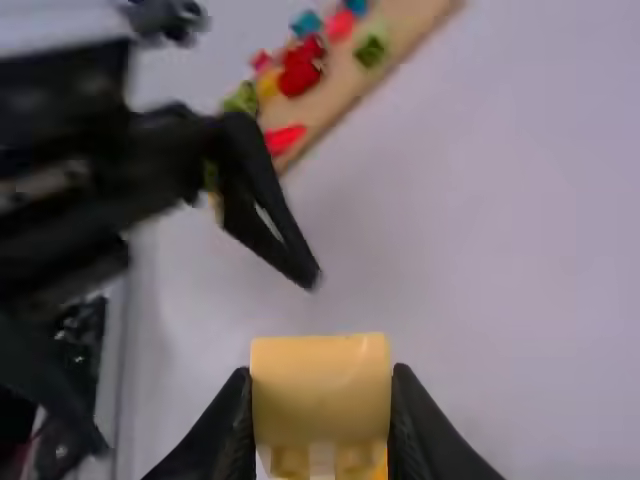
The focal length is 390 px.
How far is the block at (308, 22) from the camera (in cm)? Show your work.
Physical size ≈ 4.1 cm
Endpoints: (294, 33), (317, 16)
Size in the image = √((317 - 294)² + (33 - 16)²) = 29 px
Distance = focal length · physical size / size in the image = 390 · 4.1 / 29 = 55.1 cm
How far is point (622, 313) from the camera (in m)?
0.18
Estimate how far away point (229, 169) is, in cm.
18.1
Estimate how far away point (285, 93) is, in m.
0.50
